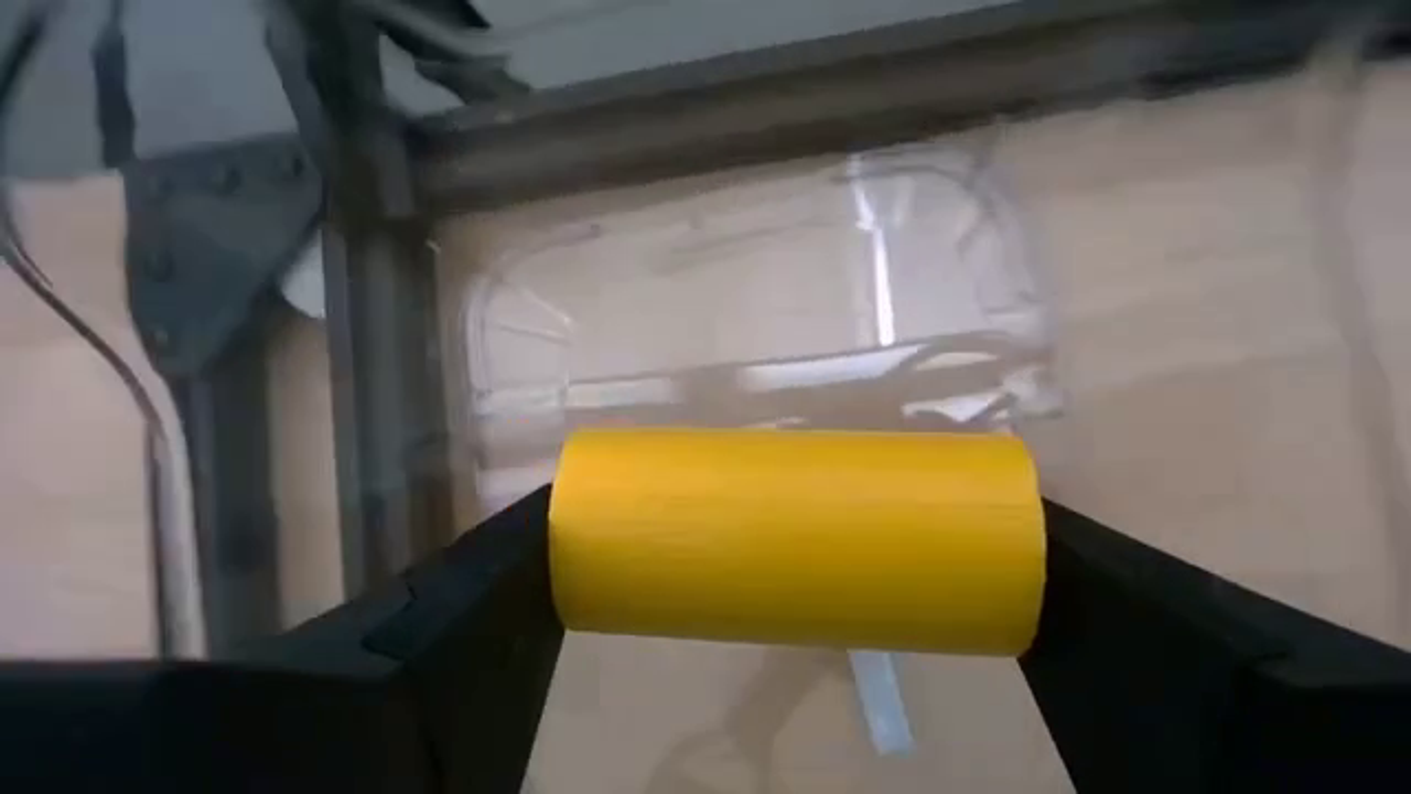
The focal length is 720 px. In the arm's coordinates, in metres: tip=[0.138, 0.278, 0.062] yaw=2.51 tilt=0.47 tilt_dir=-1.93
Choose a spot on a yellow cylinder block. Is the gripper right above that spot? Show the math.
Yellow cylinder block: pixel (794, 541)
Where the gripper would land: (777, 529)
Error right in the image ≈ 0.004 m
Error up in the image ≈ 0.000 m
Image right, in the arm's axes = (cos(yaw), sin(yaw)) = (cos(2.51), sin(2.51)) = (-0.807, 0.590)
Image up, in the arm's axes = (-sin(yaw), cos(yaw)) = (-0.590, -0.807)
Move = error right × image right + error up × image up = 0.004 × (-0.807, 0.590) + 0.000 × (-0.590, -0.807) = (-0.003, 0.002) m
Goal = tip + move = (0.138, 0.278) + (-0.003, 0.002) = (0.135, 0.280) m
Distance to move = √((-0.003)² + 0.002²) = 0.004 m
Lined up (within 0.02 m)? 0.004 < 0.02, so yes
